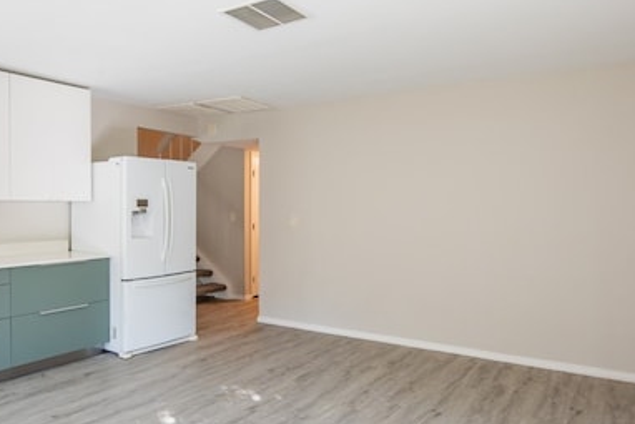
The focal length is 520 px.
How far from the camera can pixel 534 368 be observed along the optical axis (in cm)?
452

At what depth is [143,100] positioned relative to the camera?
5.10 meters

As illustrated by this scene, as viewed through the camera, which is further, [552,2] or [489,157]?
[489,157]

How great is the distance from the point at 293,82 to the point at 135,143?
1966 millimetres

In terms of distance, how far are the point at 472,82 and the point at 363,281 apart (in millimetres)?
2097

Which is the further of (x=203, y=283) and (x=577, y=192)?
(x=203, y=283)

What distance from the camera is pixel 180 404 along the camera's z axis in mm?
3320

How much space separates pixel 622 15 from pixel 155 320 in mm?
3979

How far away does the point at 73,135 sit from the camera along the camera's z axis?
4259mm

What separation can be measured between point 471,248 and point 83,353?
11.6ft

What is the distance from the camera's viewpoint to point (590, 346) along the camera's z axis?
439cm

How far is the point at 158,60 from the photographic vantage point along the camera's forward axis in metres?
3.69

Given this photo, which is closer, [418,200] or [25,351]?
[25,351]

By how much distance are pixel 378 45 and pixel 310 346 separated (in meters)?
2.79

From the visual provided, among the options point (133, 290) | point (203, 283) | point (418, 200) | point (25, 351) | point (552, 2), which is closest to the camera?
point (552, 2)

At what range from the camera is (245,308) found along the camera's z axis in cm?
666

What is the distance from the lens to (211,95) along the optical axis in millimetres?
4940

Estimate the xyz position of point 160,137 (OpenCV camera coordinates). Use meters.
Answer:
(-2.09, -0.99, 6.64)

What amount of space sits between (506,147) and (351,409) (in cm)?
261

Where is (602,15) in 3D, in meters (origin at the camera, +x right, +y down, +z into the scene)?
(1.56, -1.09, 3.20)

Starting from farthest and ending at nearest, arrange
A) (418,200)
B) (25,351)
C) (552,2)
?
(418,200), (25,351), (552,2)

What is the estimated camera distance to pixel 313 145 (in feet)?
18.3

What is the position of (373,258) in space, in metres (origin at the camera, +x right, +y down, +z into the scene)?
(0.53, 0.47, 5.27)
